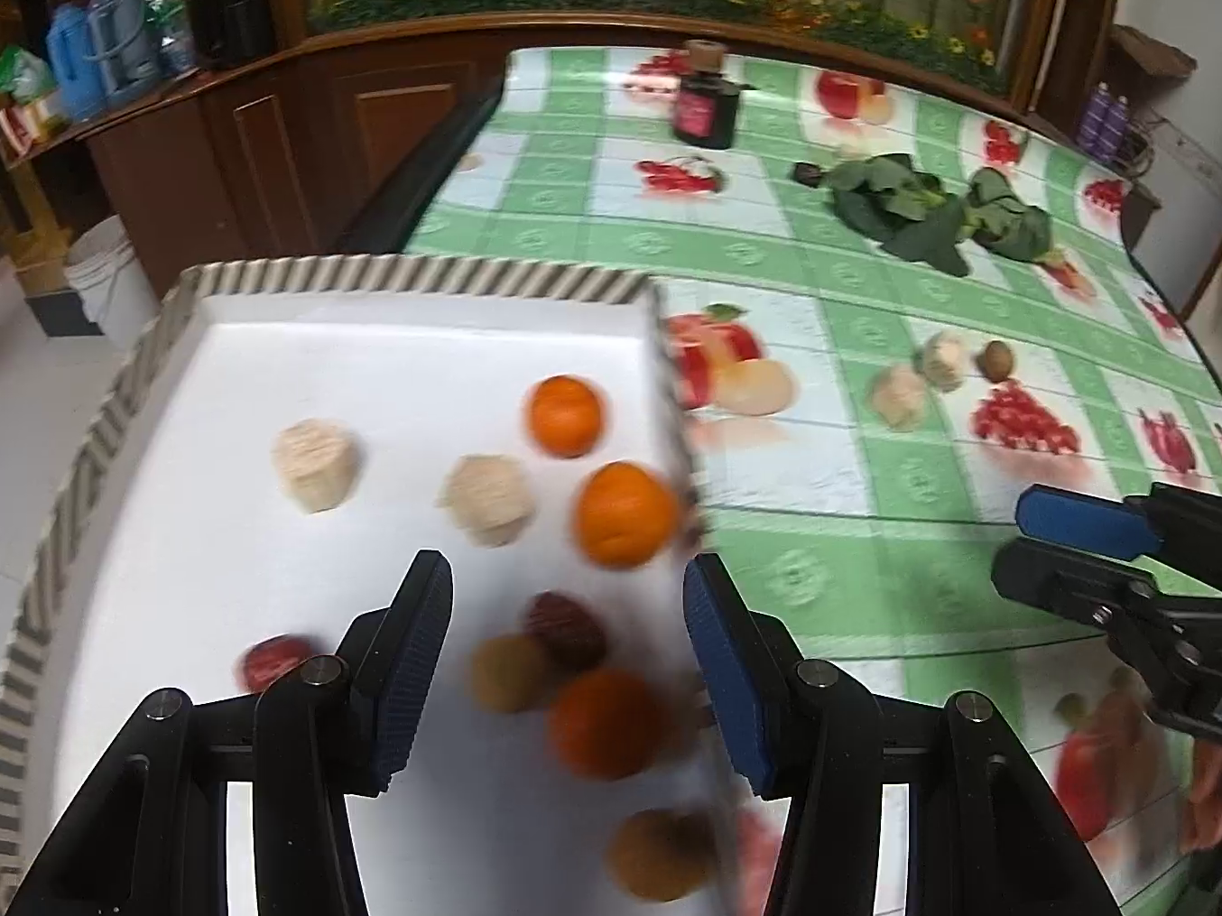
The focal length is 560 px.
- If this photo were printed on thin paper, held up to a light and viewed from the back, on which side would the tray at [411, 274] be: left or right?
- Right.
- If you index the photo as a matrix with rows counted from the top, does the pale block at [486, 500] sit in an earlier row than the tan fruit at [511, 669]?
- Yes.
